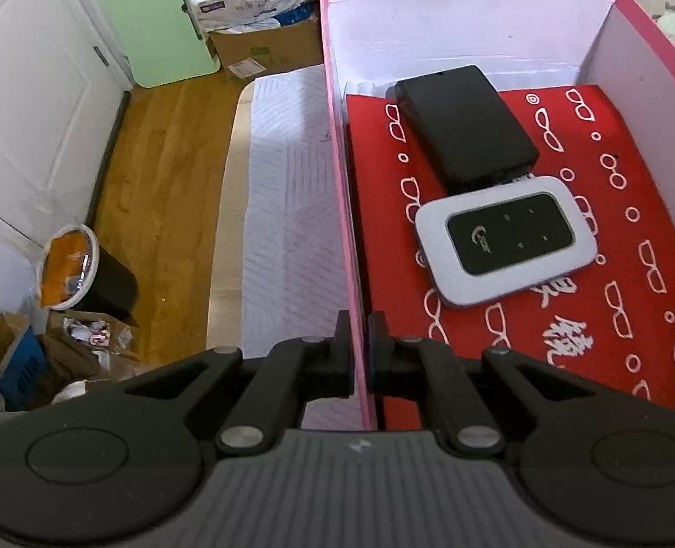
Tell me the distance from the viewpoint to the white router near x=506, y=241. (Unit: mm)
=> Approx. 202 mm
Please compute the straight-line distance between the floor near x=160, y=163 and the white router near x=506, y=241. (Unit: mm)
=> Approx. 1226 mm
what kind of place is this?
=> An indoor room with a wood floor, a white door and some clutter along the side.
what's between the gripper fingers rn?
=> the pink-edged wall of the box
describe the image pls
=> A black gripper straddles the pink-edged wall of an open box holding a black rectangular item and a white device with a black panel on a red cloth printed with glasses, with a wood floor and clutter off to the left.
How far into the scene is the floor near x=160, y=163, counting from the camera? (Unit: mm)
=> Approx. 1184 mm
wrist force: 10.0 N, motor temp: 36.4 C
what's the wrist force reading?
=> 10.0 N
